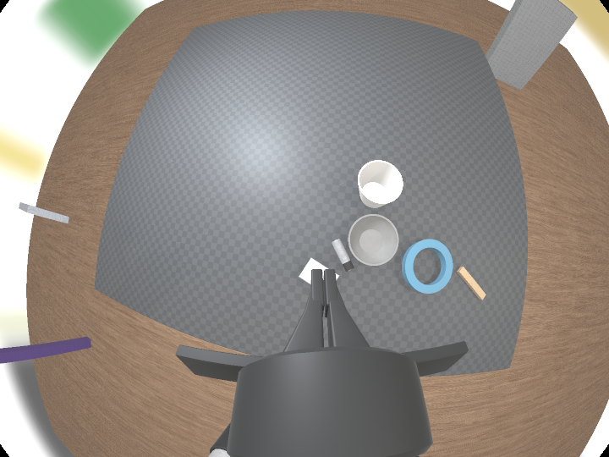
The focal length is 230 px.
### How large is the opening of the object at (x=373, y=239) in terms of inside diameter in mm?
92

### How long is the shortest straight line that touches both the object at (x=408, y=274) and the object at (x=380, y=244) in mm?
28

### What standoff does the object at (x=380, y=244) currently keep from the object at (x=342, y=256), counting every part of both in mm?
14

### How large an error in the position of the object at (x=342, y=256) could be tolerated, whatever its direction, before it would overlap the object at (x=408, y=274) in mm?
101

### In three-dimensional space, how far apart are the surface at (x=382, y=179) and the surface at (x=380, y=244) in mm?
132

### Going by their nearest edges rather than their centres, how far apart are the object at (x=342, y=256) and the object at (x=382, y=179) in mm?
88

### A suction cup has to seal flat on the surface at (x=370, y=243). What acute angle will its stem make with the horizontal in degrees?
90

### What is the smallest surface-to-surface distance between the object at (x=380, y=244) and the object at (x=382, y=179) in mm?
16

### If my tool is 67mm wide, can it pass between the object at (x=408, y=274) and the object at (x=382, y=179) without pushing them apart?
yes

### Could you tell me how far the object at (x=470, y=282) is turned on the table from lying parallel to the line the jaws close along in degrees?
45

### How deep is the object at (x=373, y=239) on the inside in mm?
28

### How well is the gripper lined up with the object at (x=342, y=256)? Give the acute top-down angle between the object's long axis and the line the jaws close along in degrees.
64

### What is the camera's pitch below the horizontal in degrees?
78

